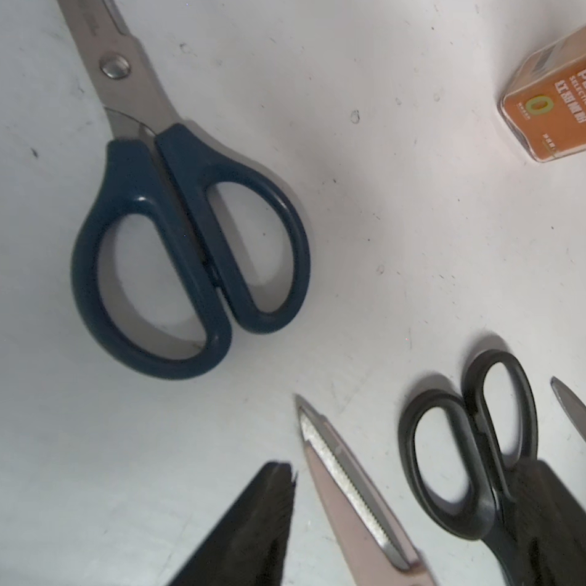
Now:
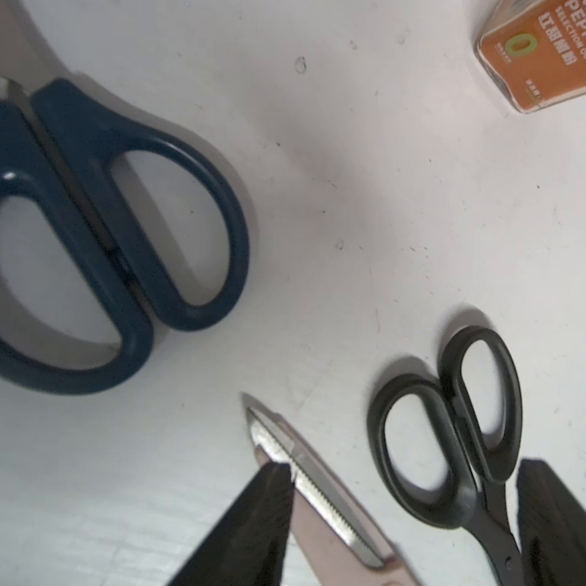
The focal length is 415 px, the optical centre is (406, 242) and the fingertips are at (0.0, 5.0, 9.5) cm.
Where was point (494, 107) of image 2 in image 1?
[514, 156]
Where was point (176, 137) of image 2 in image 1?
[260, 172]
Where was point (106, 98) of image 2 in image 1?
[209, 140]
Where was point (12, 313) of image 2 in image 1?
[125, 309]
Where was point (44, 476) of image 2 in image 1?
[135, 451]
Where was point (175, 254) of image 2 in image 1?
[249, 267]
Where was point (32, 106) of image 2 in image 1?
[155, 144]
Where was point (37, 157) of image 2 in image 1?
[157, 184]
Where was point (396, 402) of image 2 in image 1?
[424, 414]
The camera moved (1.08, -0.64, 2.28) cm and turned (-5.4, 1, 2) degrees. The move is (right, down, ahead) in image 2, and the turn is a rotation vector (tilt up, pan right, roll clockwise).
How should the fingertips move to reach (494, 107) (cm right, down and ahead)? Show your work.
In image 1: (514, 156)
Lens distortion: small
Without the rotation = (514, 156) rotated by (5.4, -1, -2) degrees = (505, 111)
Shift in x = 505 - 494 = 11 px
Pixels from centre = 505 - 406 = 99 px
Depth = (focal length * move right - pixels from centre * move ahead) / shift = (415 * 1.08 - 99 * 2.28) / 11 = (448.2 - 225.72) / 11 = 222.48 / 11 = 20.2 cm
Right of the camera: about 4.3 cm
Down from the camera: about -6.2 cm
Offset = (right, down, depth) - fingertips = (4.3, -6.2, 20.2) - (0.0, 5.0, 9.5) = (4.3, -11.2, 10.7) cm
Would the fingertips close on that exact spot? no
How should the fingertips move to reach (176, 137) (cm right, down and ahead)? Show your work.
In image 1: (260, 172)
Lens distortion: small
Without the rotation = (260, 172) rotated by (5.4, -1, -2) degrees = (246, 136)
Shift in x = 246 - 176 = 70 px
Pixels from centre = 246 - 406 = -160 px
Depth = (focal length * move right - pixels from centre * move ahead) / shift = (415 * 1.08 - (-160) * 2.28) / 70 = (448.2 - (-364.8)) / 70 = 813 / 70 = 11.6 cm
Right of the camera = (x - centre x) * depth / focal length = (176 - 406) * 11.6 / 415 = -6.4 cm
Down from the camera = (y - centre y) * depth / focal length = (137 - 242) * 11.6 / 415 = -2.9 cm
Offset = (right, down, depth) - fingertips = (-6.4, -2.9, 11.6) - (0.0, 5.0, 9.5) = (-6.4, -7.9, 2.1) cm
Would the fingertips close on that exact spot? no
